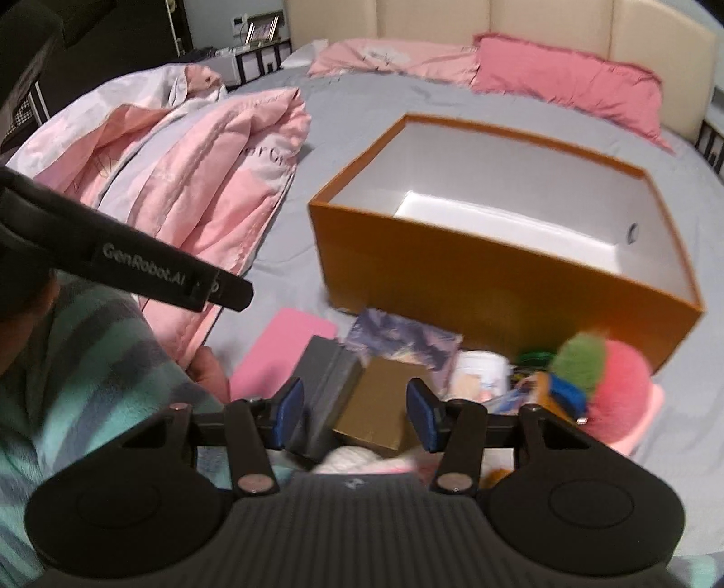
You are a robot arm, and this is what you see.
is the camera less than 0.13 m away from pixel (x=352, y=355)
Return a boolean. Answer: False
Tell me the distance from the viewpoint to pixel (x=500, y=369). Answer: 0.245 m
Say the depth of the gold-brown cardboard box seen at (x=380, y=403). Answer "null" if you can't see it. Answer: 0.210 m
